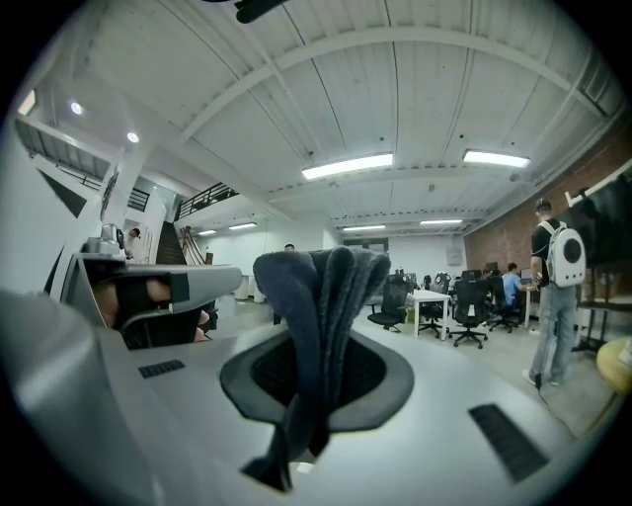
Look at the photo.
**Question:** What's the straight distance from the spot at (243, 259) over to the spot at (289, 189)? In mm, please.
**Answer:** Straight line: 3026 mm.

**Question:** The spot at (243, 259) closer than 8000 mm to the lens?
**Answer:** yes

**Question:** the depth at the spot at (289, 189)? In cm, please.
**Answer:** I'd say 291.9 cm.

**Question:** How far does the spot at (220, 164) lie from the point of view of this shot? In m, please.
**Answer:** It's about 2.027 m away.

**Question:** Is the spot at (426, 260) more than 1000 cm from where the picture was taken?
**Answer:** no

